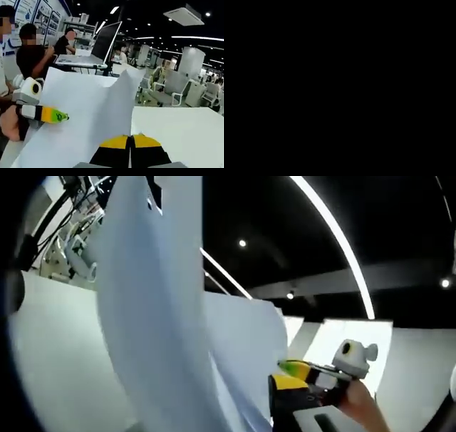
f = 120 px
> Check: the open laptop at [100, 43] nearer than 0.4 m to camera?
No
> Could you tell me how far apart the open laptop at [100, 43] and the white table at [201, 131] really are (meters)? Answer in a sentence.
Between the open laptop at [100, 43] and the white table at [201, 131], the distance is 0.77 m.
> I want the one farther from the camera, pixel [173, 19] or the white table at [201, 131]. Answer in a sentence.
Comparing pixel [173, 19] with the white table at [201, 131], the object at greater depth is pixel [173, 19].
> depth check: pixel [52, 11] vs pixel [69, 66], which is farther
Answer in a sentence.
As for pixel [52, 11] and pixel [69, 66], the farther away is pixel [52, 11].
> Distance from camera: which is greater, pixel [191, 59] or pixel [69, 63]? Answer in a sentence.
From the camera's viewpoint, the farther of pixel [191, 59] and pixel [69, 63] is pixel [191, 59].
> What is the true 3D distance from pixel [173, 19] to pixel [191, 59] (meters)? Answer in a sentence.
From pixel [173, 19] to pixel [191, 59] it is 2.79 m.
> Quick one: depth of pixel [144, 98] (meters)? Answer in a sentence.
The depth of pixel [144, 98] is 2.57 m.
